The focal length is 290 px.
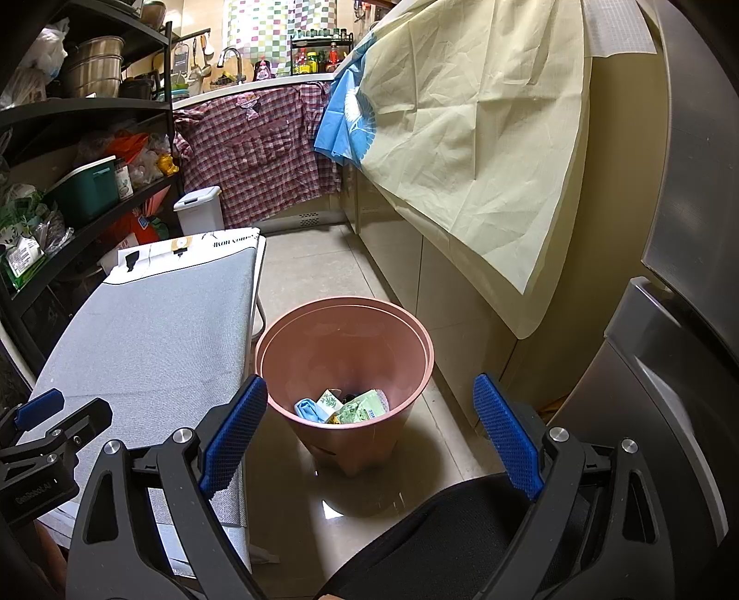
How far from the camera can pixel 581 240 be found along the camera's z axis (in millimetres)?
212

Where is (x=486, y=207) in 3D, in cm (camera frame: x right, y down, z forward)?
(10.9, -8.9, 23.8)

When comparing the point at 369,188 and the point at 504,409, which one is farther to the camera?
the point at 369,188

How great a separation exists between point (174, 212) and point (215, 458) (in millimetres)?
1461

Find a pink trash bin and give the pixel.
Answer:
(343, 351)

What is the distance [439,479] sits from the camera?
46.5cm

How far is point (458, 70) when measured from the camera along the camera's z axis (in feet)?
0.819

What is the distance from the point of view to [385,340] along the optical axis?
19.24 inches

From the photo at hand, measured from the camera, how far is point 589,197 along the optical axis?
0.599ft

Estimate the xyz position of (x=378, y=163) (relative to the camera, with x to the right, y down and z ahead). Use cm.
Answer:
(1.9, -27.7, 51.6)

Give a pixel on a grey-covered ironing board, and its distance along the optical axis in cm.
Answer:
(153, 332), 35.4 cm

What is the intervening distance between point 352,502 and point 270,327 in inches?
14.02

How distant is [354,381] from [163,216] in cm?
117.9

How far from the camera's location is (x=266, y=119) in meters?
1.061

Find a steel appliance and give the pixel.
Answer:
(683, 323)

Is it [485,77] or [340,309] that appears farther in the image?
[340,309]

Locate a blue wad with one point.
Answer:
[308, 410]

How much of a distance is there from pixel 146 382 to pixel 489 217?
1.440 feet

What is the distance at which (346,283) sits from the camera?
3.413 feet

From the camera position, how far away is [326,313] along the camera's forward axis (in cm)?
48.4

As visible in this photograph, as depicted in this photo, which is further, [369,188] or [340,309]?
[369,188]
